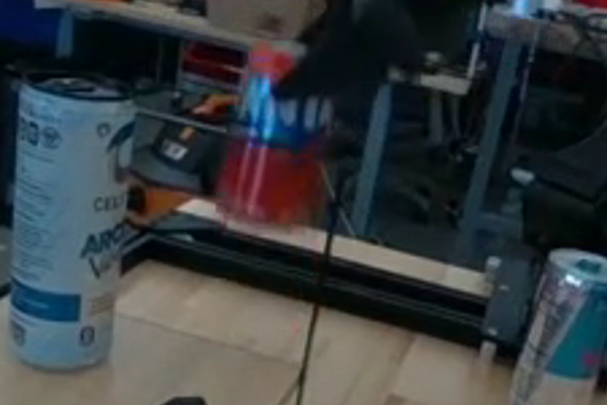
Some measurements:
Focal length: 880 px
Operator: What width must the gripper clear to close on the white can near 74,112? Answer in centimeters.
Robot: 5.8
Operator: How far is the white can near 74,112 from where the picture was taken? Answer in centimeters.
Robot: 43.3
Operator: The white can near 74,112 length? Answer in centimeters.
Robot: 15.7
